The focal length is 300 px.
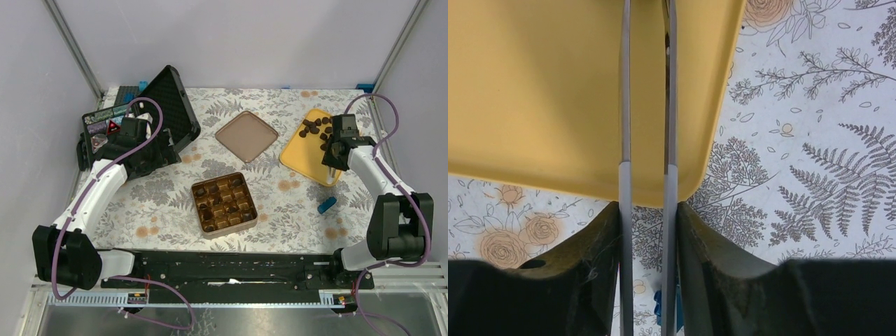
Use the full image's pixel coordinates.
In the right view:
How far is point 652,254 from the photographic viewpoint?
0.257 m

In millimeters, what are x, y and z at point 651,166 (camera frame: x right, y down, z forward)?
(-16, -1, 230)

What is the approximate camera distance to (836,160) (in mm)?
245

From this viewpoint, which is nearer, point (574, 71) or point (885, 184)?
point (574, 71)

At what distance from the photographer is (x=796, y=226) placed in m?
0.259

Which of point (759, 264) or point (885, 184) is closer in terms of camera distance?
point (759, 264)

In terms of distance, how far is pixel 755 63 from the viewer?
0.219 metres

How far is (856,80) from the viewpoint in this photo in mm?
228

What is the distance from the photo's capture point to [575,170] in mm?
226

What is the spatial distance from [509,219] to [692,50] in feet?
0.636

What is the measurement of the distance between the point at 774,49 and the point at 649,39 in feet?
0.286

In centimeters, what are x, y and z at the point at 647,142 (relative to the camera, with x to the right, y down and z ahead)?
(-1.8, -1.9, 22.5)

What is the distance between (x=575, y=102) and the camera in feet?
0.697

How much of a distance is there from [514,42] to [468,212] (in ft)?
0.459

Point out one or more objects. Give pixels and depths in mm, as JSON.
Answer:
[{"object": "yellow tray", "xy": [525, 91], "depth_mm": 207}]

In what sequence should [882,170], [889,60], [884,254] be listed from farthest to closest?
[884,254], [882,170], [889,60]

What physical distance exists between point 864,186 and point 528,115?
267mm

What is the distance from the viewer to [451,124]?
0.208 m
